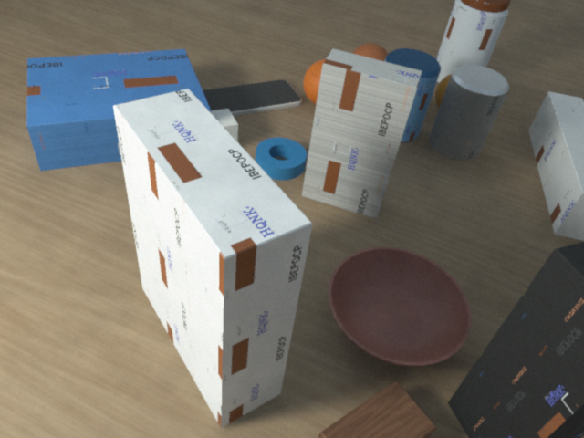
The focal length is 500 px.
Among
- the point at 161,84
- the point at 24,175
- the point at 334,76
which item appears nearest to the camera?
the point at 334,76

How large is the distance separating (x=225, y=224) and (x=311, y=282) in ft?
0.84

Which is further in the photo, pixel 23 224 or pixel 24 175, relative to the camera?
pixel 24 175

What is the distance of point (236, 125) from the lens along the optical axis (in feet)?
2.10

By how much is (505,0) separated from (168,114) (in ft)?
2.06

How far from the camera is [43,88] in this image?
1.992 feet

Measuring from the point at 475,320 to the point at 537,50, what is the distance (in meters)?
0.72

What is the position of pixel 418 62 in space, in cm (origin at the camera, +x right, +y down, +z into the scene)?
(16.6, -20.5, 66.2)

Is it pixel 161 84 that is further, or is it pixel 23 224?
pixel 161 84

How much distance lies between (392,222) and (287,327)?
0.28m

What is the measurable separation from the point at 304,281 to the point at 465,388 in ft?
0.60

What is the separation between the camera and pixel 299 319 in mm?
486

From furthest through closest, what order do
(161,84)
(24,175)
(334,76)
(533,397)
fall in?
(161,84), (24,175), (334,76), (533,397)

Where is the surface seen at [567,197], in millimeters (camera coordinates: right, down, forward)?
(327, -26, 601)

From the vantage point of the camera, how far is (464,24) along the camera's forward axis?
0.77 metres

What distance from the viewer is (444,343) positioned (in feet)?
1.52

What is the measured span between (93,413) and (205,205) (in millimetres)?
227

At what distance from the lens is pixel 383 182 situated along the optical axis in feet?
1.84

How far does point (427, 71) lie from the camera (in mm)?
646

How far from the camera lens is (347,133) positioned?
535 mm

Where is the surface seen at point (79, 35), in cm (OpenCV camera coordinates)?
(-35.6, -30.9, 84.7)

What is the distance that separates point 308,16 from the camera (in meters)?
1.00
